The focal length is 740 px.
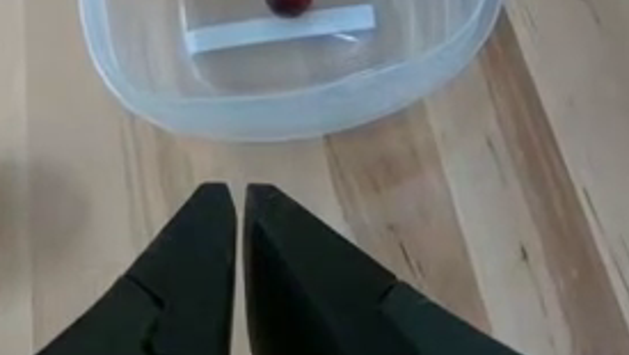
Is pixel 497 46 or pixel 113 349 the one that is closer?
pixel 113 349

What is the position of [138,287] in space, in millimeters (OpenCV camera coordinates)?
(-17, 11, 71)

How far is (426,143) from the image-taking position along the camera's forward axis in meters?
0.318

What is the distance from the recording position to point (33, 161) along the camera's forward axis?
0.331 metres

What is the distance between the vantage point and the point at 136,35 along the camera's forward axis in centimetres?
34.9

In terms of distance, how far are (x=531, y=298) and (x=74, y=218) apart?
0.612ft

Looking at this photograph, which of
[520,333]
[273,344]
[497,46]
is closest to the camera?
[273,344]

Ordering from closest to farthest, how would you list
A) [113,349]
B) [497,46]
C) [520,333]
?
[113,349], [520,333], [497,46]

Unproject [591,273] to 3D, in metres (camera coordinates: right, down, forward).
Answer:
(0.098, 0.034, 0.296)

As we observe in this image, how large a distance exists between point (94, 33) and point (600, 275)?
0.793 ft

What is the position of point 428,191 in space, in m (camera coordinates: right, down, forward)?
(0.044, 0.005, 0.311)

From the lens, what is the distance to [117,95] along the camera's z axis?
0.336 meters

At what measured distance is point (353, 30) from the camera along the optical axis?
1.109ft

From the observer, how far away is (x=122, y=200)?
0.320 meters

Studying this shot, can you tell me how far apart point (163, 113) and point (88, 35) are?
0.192 feet

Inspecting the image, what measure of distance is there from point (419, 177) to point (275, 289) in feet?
0.766

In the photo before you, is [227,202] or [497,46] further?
[497,46]

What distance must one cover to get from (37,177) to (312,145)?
12.6 centimetres

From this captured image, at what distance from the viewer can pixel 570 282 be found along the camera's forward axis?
0.967 feet

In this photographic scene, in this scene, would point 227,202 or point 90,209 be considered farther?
point 90,209

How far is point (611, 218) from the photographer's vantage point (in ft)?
0.991

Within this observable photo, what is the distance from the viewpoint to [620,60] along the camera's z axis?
1.057 ft

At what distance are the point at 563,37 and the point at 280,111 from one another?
0.401ft
